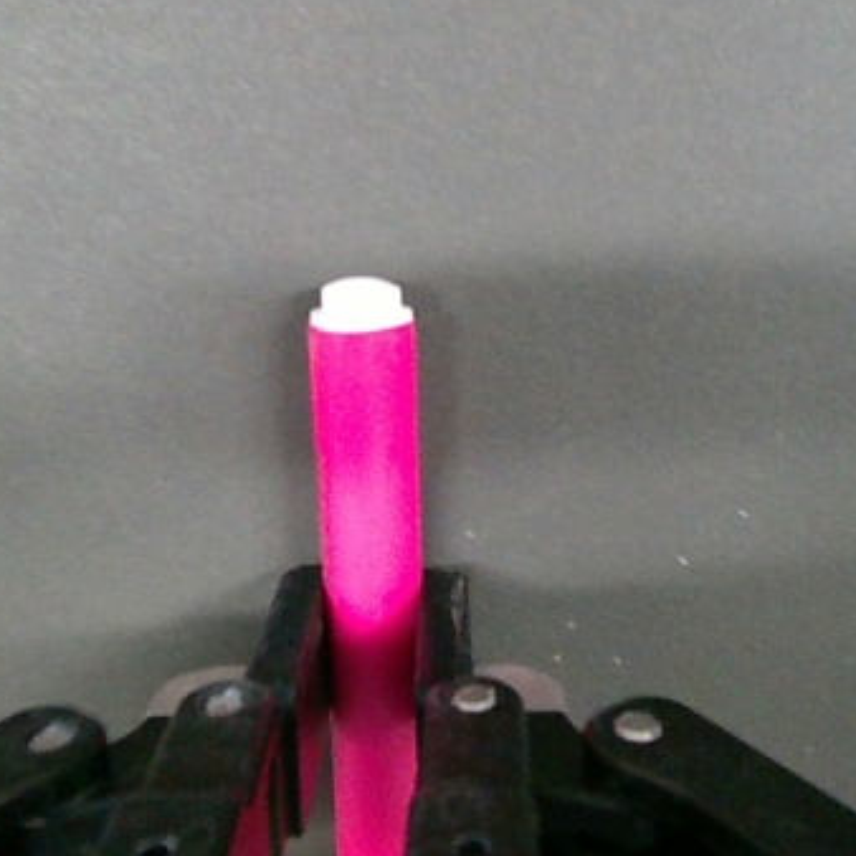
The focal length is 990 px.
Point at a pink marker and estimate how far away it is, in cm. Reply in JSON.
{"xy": [371, 457], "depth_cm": 14.1}
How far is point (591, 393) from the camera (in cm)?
15.7
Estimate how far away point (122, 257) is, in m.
0.148
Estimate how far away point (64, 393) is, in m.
0.150
